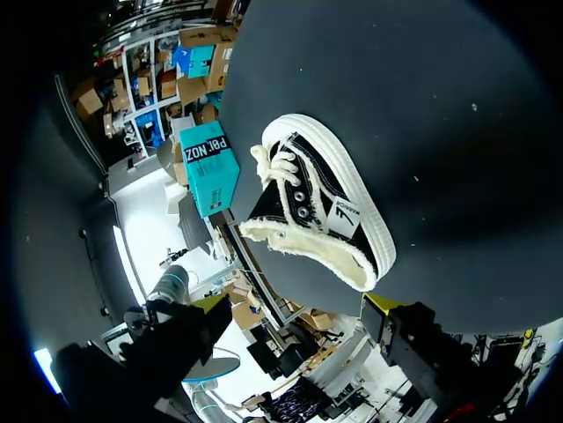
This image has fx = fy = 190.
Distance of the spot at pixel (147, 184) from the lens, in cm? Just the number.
294.3

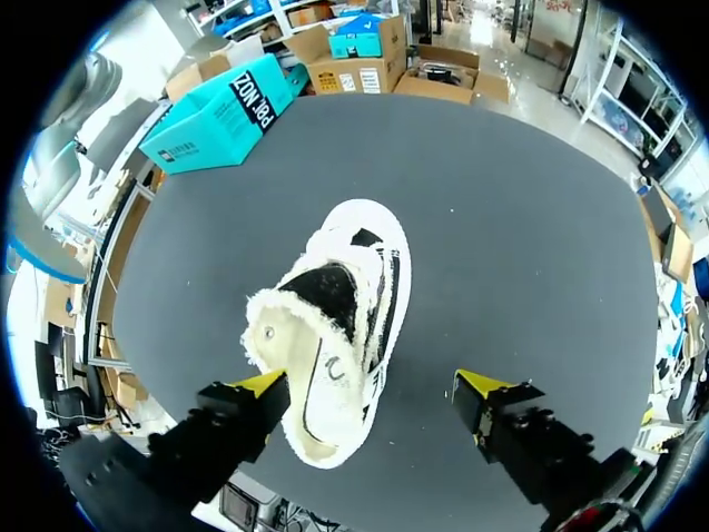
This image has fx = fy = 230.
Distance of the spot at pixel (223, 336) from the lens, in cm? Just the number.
26.3

